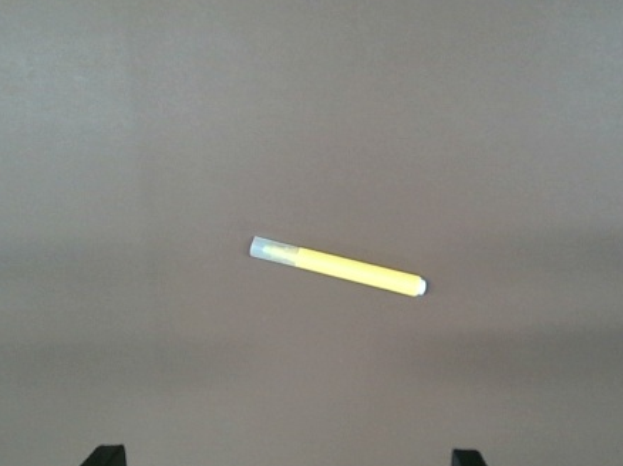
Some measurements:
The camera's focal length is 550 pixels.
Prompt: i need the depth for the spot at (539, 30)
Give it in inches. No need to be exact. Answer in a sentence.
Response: From the viewpoint of this photo, the spot at (539, 30) is 15 inches away.

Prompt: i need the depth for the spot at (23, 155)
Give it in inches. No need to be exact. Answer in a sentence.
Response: From the viewpoint of this photo, the spot at (23, 155) is 17 inches away.

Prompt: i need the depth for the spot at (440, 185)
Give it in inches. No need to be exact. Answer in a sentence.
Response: From the viewpoint of this photo, the spot at (440, 185) is 16 inches away.

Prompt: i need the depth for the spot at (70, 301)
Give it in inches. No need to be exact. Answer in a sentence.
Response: From the viewpoint of this photo, the spot at (70, 301) is 17 inches away.

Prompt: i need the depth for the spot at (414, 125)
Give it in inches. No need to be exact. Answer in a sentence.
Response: From the viewpoint of this photo, the spot at (414, 125) is 16 inches away.

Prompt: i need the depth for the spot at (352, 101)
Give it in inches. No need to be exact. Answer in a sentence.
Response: From the viewpoint of this photo, the spot at (352, 101) is 16 inches away.

